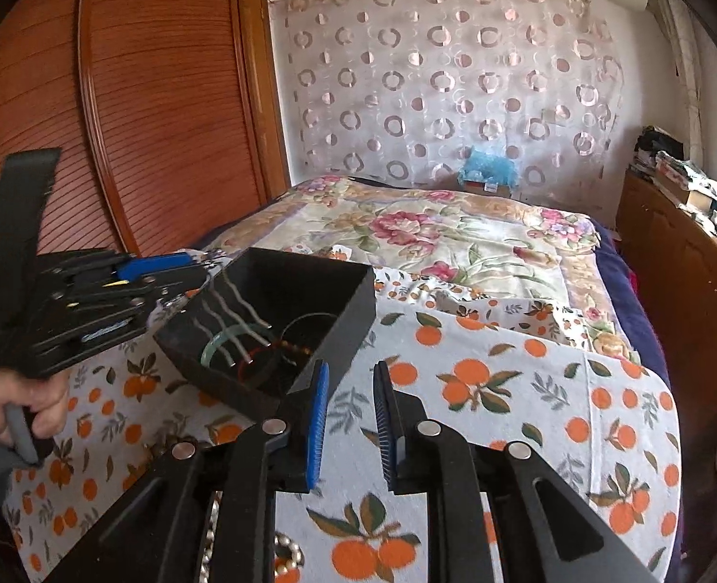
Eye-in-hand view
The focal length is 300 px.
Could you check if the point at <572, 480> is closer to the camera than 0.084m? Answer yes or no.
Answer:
no
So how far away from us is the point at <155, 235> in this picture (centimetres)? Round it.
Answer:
82cm
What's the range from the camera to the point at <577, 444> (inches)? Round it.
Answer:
6in
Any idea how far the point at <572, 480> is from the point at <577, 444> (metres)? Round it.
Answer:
0.03m
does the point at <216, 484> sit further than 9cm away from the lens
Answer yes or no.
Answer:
no
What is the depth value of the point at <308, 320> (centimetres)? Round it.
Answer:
25cm
